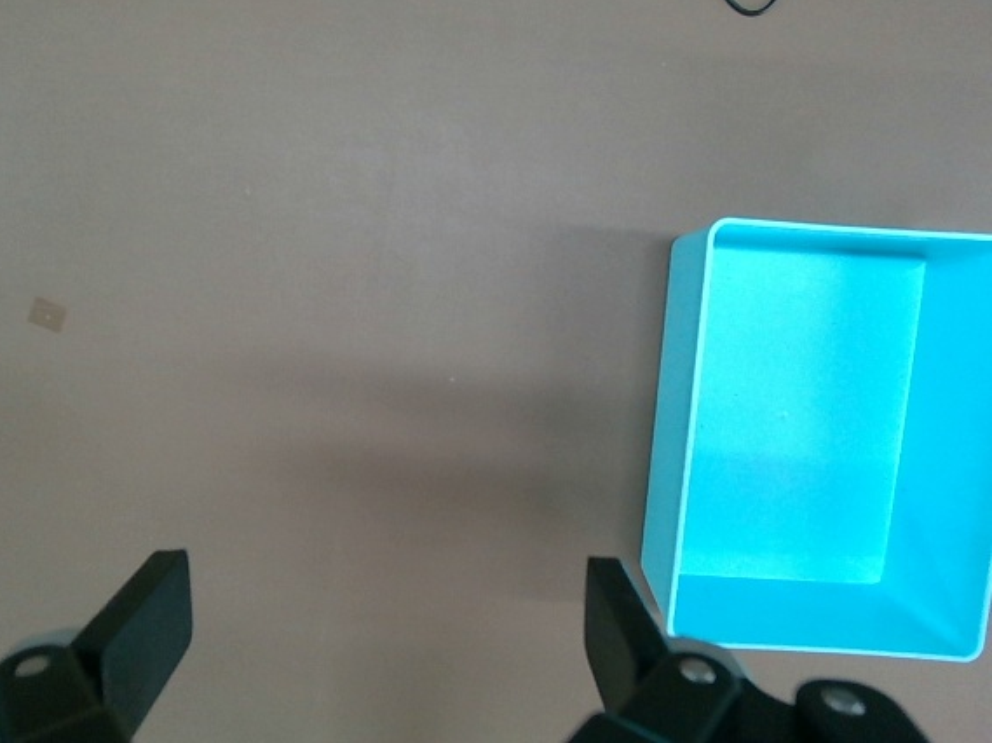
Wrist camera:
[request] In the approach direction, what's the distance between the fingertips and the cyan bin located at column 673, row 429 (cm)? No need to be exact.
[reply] Approximately 36 centimeters.
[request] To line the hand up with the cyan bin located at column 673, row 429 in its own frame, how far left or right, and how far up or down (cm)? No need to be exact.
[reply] Right: 20 centimeters; down: 6 centimeters.
